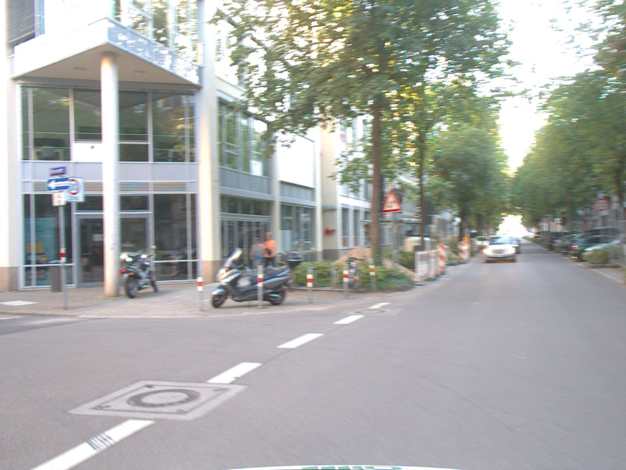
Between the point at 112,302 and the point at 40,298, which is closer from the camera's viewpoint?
the point at 112,302

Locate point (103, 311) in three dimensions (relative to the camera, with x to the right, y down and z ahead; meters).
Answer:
(-4.94, 1.72, 15.00)

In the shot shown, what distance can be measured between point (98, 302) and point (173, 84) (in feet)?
27.7

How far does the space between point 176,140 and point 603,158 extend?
22.2 metres

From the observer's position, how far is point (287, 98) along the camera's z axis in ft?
69.4

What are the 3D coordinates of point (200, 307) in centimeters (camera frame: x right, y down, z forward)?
(-274, 167, 1537)

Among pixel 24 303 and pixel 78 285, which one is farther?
pixel 78 285

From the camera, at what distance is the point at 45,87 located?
2076cm

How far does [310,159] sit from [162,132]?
28.6 ft

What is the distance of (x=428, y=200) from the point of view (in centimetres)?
3663

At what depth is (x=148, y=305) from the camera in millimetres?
15913

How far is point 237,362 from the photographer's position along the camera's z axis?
7672mm

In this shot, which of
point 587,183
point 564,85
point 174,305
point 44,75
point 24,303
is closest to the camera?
point 174,305

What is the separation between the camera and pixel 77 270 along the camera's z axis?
2104 cm

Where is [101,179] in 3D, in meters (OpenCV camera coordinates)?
(-7.10, -1.78, 21.31)

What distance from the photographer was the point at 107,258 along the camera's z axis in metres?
17.9

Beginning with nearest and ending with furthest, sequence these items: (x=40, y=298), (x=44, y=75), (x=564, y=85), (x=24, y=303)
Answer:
(x=24, y=303) < (x=40, y=298) < (x=44, y=75) < (x=564, y=85)

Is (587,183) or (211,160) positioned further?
(587,183)

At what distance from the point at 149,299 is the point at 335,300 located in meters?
5.08

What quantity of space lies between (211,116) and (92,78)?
4.05m

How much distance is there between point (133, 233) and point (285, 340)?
44.1 ft

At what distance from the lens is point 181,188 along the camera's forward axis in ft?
72.3

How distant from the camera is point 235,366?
763 centimetres
